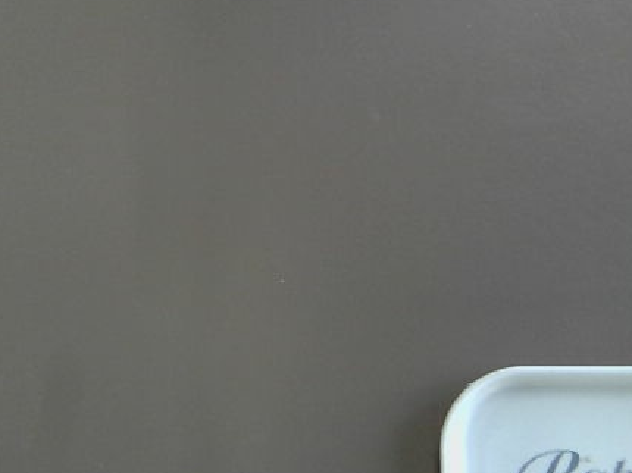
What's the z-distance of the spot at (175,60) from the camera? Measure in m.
0.345 meters

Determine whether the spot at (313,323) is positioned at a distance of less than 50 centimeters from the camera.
yes

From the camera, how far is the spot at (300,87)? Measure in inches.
12.9 inches

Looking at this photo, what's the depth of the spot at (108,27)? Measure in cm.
35.7 centimeters

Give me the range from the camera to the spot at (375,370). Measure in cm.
30.4 centimeters

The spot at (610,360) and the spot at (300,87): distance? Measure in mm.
185 millimeters

